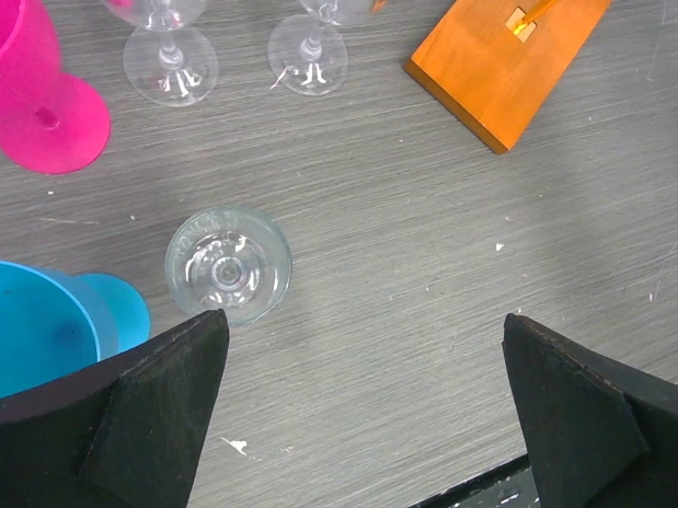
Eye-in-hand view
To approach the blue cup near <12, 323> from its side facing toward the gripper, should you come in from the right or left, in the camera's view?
Right.
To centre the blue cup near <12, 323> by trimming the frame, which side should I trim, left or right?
Right.
